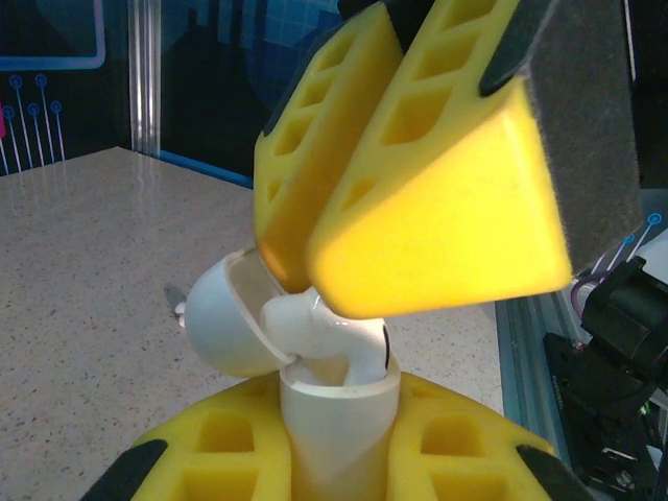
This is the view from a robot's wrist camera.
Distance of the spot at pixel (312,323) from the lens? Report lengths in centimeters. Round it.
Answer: roughly 6 cm
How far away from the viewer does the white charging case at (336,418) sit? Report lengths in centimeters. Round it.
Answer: roughly 6 cm
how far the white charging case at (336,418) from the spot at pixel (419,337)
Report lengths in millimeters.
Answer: roughly 400 mm
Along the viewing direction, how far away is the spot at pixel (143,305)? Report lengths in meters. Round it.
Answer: roughly 0.40 m
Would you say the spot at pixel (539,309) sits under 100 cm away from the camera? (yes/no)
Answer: yes
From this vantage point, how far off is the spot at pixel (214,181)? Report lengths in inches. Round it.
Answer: roughly 28 in
